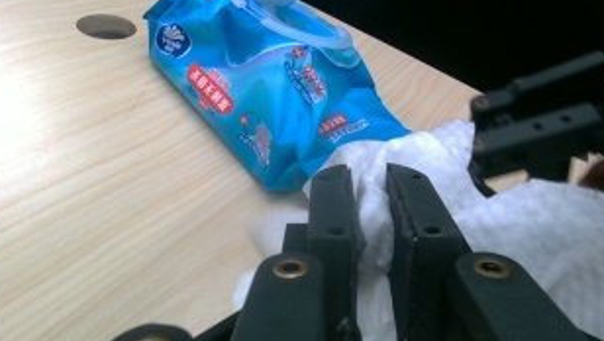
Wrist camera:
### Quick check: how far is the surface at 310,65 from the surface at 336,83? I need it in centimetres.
Around 3.8 cm, point to point.

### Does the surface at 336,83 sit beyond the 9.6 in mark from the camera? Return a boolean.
True

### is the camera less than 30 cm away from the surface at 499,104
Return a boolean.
True

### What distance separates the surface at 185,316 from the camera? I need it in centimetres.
21.3 cm or so.

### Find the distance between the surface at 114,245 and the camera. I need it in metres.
Its depth is about 0.234 m.

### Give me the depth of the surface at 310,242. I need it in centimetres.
Depth: 7.8 cm.

